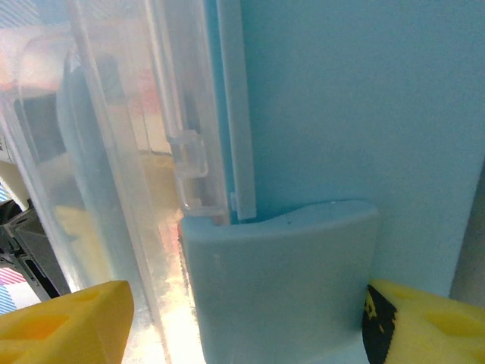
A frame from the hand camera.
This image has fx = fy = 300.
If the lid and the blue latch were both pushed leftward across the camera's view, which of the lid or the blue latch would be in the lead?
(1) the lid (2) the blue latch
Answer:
1
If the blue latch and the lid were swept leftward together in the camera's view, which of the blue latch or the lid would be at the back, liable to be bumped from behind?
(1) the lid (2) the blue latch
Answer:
2
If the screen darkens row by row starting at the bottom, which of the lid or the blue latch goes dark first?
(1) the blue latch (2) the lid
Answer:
1
